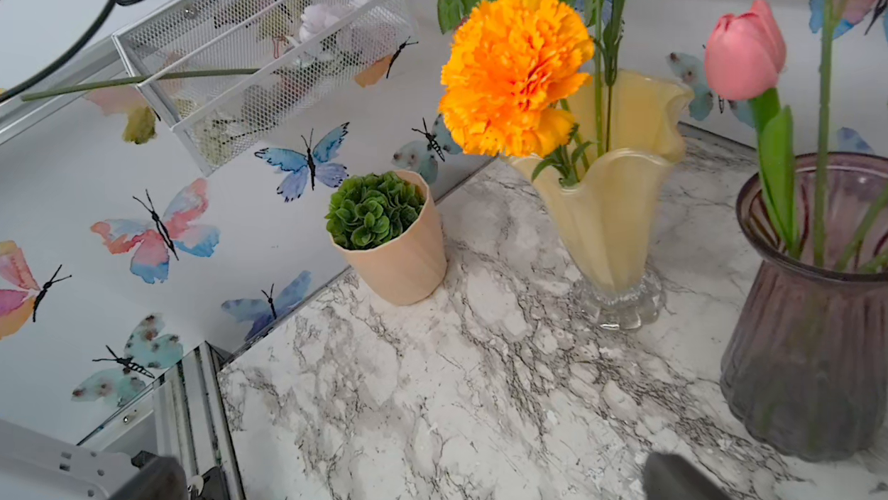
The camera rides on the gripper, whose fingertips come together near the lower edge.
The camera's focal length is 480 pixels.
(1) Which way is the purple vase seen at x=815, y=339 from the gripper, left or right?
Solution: Right
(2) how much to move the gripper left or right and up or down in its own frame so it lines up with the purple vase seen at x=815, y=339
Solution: Right by 10.0 in; down by 4.3 in
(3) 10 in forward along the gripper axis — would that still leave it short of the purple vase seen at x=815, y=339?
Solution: No
